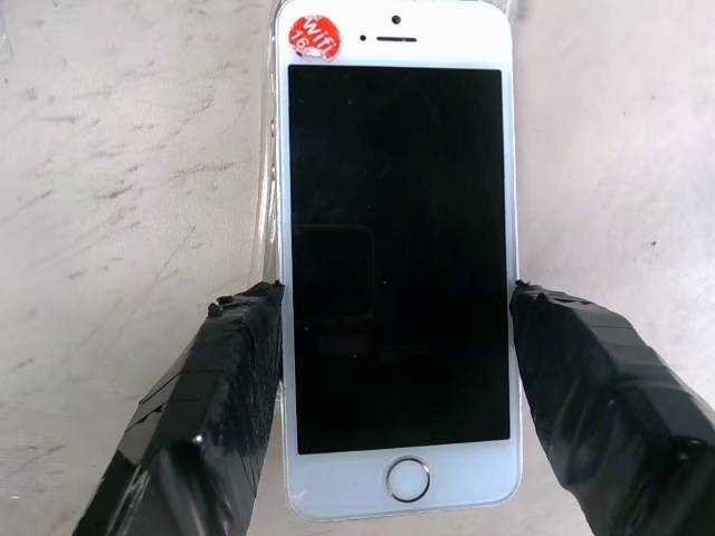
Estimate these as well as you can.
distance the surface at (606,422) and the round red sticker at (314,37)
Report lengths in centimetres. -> about 9.3cm
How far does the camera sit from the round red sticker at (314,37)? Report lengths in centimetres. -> about 9.7cm
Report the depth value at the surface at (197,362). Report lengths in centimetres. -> about 6.6cm
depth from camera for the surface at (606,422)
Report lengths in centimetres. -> about 6.3cm
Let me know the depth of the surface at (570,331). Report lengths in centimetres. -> about 7.5cm
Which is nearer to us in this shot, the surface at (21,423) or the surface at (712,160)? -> the surface at (21,423)
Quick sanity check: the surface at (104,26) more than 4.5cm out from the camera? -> yes
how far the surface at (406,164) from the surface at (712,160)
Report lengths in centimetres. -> about 8.8cm
